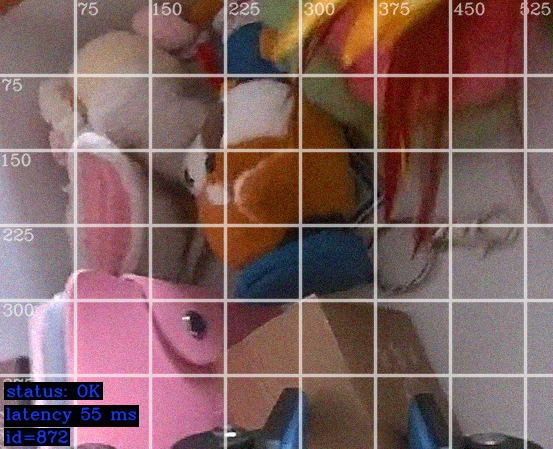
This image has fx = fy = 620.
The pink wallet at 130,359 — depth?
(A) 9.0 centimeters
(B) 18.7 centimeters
B
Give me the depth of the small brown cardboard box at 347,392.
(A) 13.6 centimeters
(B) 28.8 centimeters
A
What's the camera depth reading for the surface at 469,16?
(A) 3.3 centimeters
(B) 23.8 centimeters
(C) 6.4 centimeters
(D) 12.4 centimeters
D
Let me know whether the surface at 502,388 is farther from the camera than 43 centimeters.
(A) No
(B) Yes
A
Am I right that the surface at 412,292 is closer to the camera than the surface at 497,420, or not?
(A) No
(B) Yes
A
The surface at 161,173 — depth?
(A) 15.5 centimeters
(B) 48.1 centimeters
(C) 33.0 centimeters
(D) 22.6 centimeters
D
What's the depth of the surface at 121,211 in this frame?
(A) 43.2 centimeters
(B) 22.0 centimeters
B
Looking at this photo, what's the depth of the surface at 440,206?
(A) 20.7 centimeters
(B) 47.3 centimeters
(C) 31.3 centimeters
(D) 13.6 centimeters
A
